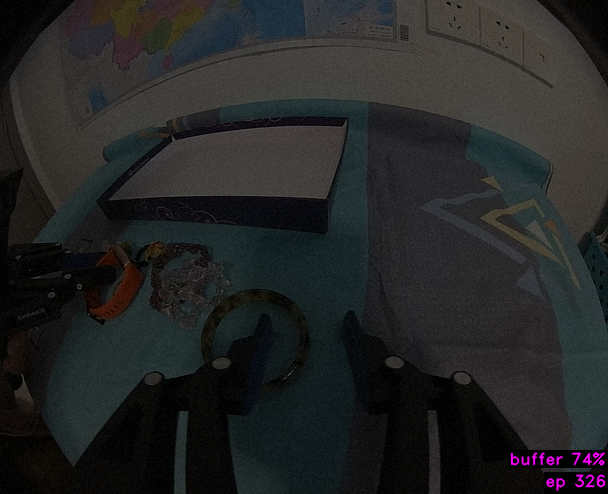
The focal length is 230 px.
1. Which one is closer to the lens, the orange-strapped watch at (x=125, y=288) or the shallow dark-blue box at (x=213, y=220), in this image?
The orange-strapped watch.
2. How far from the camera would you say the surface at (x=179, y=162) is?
28.5 cm.
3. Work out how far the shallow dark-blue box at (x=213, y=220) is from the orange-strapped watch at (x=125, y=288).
9.3 cm.
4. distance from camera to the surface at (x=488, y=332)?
10.7 cm.
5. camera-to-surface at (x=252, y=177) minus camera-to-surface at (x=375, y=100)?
-5.6 cm.
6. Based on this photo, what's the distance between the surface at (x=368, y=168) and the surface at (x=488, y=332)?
19.2 cm.
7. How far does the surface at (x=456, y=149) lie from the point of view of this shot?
28.3 cm.
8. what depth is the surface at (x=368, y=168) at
22.6 cm.
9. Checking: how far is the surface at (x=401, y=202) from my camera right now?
18.8 cm.
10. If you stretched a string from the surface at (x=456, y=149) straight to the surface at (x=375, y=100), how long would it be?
15.0 cm.
